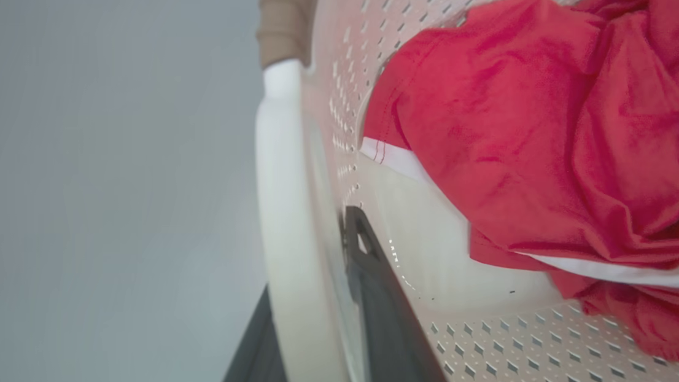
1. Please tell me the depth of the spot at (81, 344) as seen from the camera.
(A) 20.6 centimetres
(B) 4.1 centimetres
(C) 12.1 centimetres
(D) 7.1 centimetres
(A)
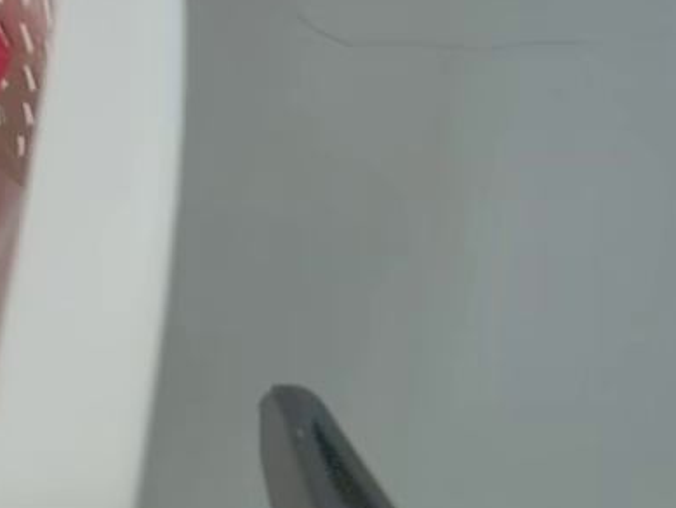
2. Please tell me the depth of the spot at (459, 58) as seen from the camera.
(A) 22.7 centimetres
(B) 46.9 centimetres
(A)
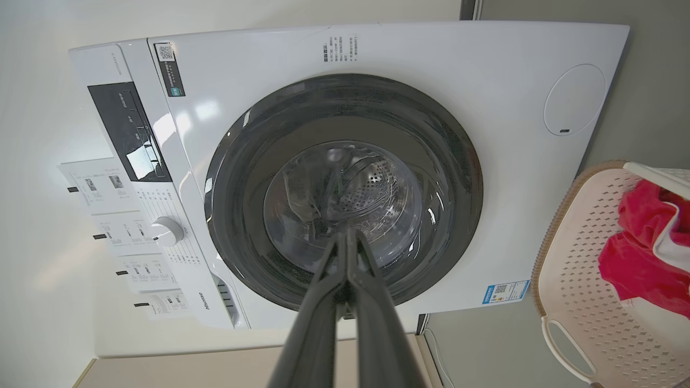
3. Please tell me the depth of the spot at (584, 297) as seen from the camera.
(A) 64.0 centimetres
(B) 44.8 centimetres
(B)
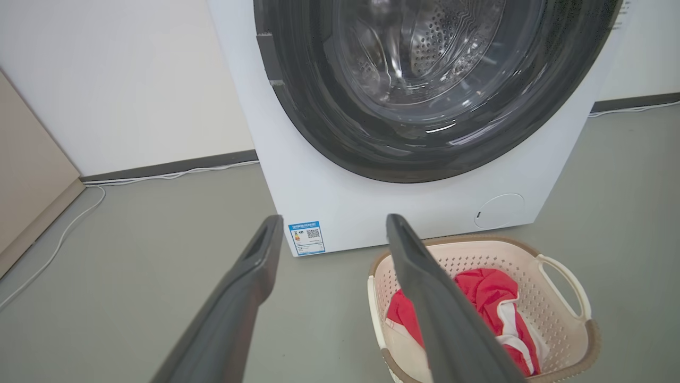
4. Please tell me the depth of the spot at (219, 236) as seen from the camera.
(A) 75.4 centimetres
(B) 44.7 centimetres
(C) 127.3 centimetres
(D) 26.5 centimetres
(A)
